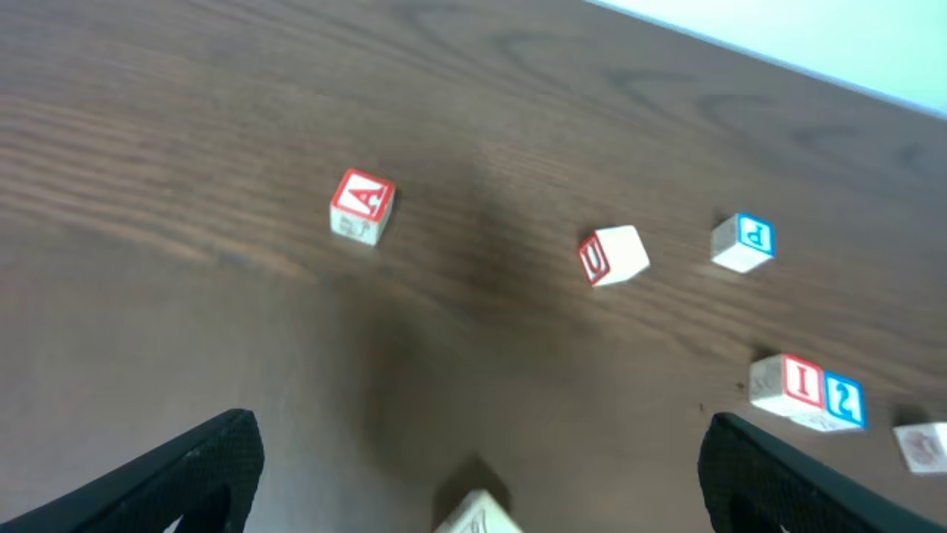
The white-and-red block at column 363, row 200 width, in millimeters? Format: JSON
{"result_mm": 32}
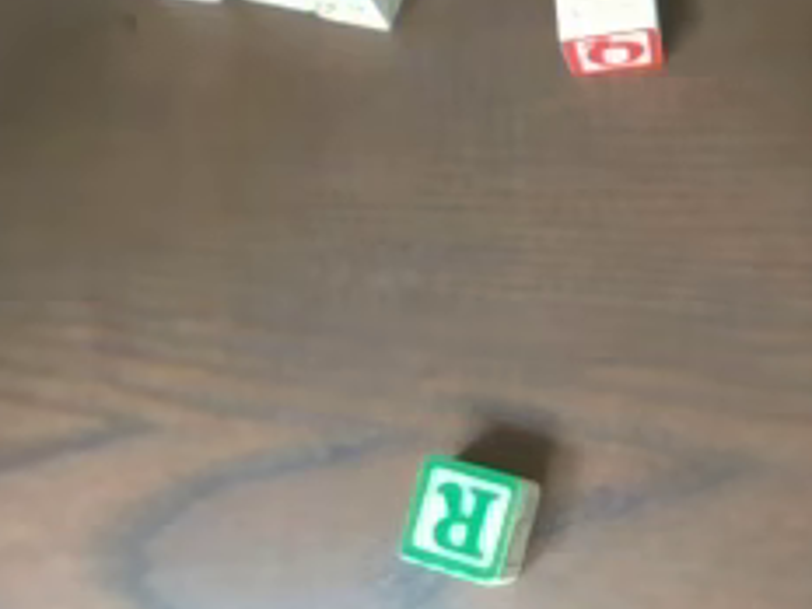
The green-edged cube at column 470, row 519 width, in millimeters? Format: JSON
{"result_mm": 33}
